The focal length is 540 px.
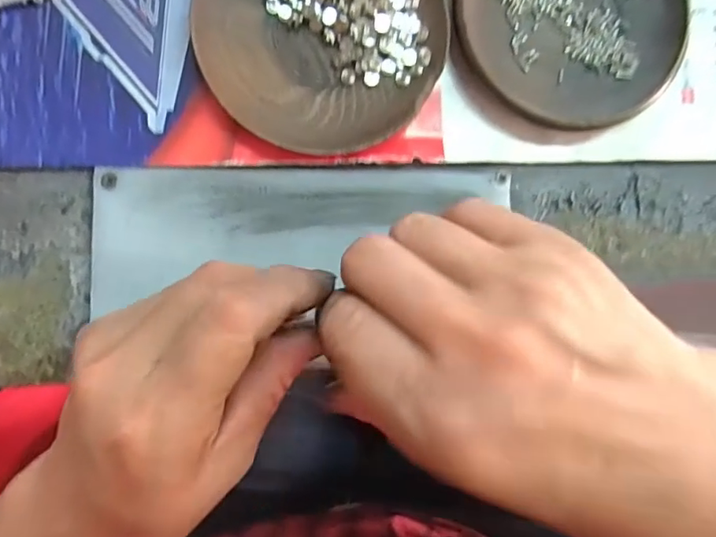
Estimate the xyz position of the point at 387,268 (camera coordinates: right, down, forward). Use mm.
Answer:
(8, -1, 154)

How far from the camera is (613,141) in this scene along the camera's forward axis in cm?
27.6

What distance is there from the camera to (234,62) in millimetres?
243

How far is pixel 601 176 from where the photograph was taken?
282 mm

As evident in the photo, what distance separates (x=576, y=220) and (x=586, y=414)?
0.538 ft

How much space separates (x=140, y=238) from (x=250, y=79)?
8.9cm

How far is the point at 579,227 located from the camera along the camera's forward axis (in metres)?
0.281

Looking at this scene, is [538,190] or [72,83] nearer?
[72,83]

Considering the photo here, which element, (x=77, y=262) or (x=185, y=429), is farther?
(x=77, y=262)

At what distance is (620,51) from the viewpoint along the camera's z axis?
27.0cm

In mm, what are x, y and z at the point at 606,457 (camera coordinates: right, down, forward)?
(61, 46, 139)

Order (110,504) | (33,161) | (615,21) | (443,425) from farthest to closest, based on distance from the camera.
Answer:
(615,21), (33,161), (110,504), (443,425)

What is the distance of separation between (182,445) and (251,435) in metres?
0.039

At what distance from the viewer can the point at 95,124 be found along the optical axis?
0.244 metres

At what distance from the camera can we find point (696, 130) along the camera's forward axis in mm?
283

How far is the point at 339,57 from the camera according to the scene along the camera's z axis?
0.252m

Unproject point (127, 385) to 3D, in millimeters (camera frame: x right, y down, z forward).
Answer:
(-66, 33, 155)

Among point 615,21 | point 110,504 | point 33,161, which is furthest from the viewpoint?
point 615,21

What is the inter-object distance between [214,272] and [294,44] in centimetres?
13.3

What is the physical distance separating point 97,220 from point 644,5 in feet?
0.935

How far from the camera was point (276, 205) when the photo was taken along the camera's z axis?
0.827 ft

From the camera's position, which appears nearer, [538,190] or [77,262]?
[77,262]

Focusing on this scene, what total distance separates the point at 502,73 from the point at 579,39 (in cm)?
4.8
